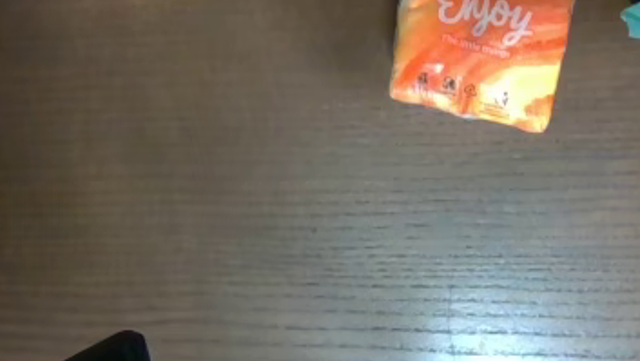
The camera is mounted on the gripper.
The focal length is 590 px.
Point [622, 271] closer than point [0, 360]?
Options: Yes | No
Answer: Yes
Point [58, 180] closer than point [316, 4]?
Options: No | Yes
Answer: No
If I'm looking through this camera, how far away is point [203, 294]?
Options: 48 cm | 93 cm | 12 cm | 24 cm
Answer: 24 cm
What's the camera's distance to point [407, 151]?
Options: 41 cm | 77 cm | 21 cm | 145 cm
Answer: 21 cm
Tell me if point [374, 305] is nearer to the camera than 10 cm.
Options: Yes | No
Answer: No
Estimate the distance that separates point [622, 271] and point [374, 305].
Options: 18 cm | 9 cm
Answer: 9 cm
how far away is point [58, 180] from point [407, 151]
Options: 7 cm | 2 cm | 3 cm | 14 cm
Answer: 14 cm
